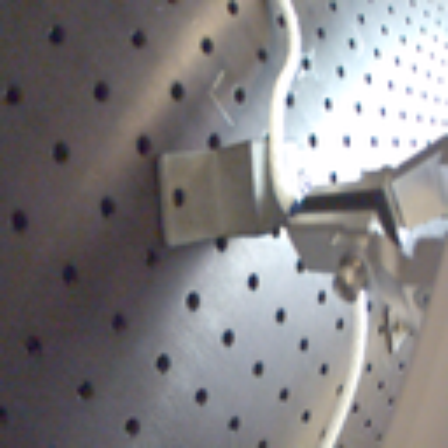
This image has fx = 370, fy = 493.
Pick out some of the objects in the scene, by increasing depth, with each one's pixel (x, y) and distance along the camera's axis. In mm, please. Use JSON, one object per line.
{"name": "perforated metal panel", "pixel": [110, 337], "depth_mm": 139}
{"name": "metal bracket", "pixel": [204, 194], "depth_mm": 162}

